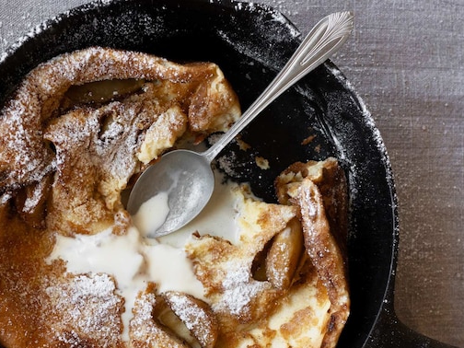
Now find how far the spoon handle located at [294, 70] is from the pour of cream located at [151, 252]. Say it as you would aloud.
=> Five inches
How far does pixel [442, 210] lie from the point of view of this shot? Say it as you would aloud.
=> Twenty-four inches
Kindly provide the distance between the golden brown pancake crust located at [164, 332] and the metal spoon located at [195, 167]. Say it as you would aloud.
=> Four inches
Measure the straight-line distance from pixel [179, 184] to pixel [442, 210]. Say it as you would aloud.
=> Seven inches
